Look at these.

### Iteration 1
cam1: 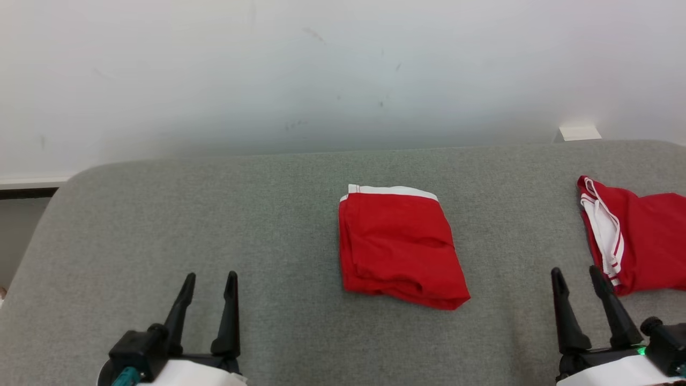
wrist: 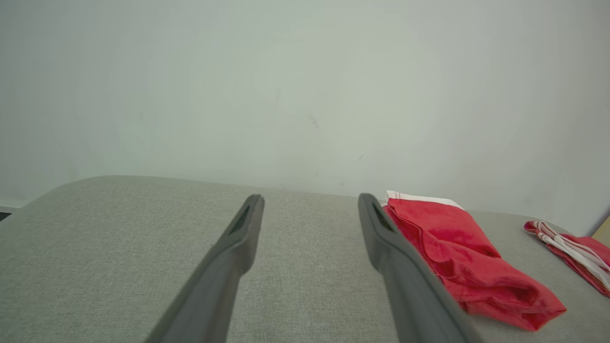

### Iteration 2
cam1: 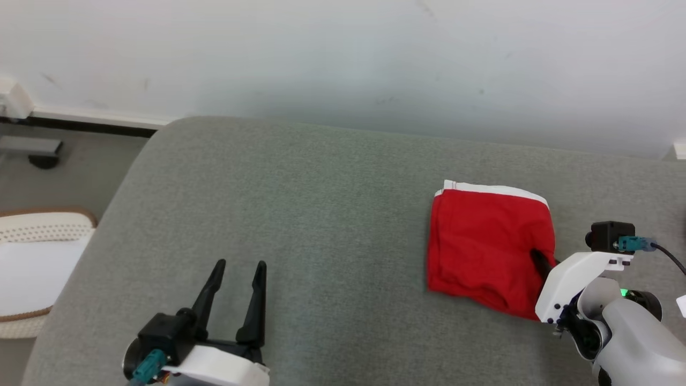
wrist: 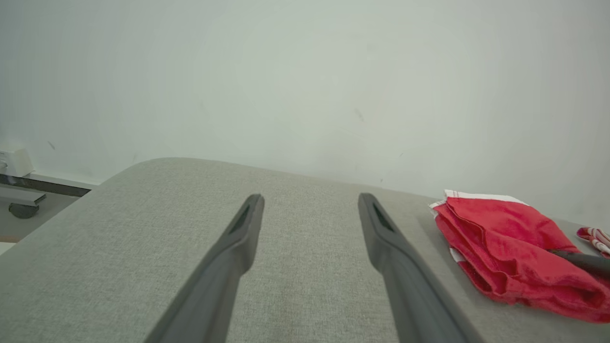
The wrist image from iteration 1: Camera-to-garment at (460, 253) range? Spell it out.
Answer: twenty-three centimetres
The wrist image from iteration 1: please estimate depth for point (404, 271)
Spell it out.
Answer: seven centimetres
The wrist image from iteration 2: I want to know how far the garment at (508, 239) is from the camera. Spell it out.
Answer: twenty-four centimetres
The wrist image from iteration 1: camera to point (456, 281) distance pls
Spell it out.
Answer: twenty centimetres
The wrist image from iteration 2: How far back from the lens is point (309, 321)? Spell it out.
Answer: nineteen centimetres
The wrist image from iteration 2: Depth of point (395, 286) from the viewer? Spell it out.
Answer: seven centimetres
